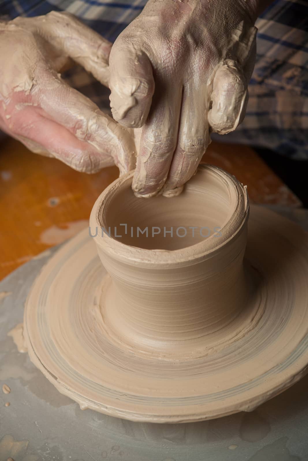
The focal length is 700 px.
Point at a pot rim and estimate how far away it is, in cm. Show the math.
Position in the image: (169, 255)
Edges: (93, 238), (248, 215)
Size in pixels = √((248 - 93)² + (238 - 215)²) = 157 px
Real size ≈ 10.1 cm
Distance = focal length × real size / size in pixels = 700 × 10.1 / 157 = 45.0 cm
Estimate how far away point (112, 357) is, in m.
0.49
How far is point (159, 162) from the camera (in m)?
0.48
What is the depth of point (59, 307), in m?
0.54
